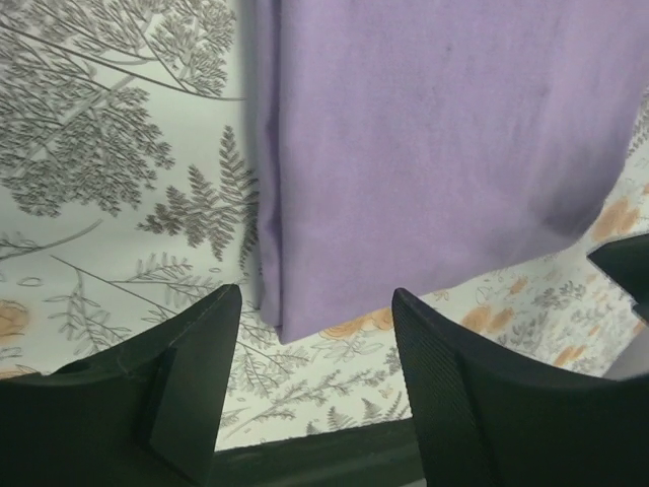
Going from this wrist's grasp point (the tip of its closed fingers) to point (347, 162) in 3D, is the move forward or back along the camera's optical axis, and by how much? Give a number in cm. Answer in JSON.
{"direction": "forward", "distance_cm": 2.1}

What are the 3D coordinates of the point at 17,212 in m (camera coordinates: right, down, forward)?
(-0.103, -0.012, 0.135)

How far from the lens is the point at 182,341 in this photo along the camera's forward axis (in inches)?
3.59

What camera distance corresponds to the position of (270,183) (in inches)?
6.53

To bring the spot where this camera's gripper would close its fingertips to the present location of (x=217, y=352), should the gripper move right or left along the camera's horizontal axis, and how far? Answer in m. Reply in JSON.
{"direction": "left", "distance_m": 0.029}

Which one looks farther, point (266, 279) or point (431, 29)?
point (266, 279)

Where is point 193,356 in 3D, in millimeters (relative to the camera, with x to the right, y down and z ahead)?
(-30, 27, 98)

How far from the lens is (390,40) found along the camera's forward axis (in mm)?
154

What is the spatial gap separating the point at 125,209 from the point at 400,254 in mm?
133

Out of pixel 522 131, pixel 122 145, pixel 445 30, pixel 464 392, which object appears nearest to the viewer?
pixel 464 392

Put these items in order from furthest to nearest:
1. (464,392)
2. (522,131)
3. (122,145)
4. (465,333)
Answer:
(522,131), (122,145), (465,333), (464,392)

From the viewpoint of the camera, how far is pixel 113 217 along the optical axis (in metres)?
0.15

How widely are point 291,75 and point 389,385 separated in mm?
259

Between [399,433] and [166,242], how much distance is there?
31.4cm

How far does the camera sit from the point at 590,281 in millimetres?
421

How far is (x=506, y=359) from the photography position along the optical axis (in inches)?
3.13

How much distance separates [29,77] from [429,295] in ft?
0.82

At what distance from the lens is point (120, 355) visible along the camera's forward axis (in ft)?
0.27

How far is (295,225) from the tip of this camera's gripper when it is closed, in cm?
3.8

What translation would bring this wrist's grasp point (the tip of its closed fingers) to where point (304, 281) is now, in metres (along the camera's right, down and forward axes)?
(-0.004, -0.001, 0.044)

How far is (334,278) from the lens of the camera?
0.20m

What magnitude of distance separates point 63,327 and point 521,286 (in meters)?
0.34

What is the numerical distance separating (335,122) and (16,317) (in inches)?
5.76

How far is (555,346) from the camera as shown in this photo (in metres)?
0.47

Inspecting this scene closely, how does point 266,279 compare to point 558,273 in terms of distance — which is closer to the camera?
point 266,279

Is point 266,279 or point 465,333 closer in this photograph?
point 465,333

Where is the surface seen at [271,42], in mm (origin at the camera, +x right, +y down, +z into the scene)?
(-16, -72, 138)
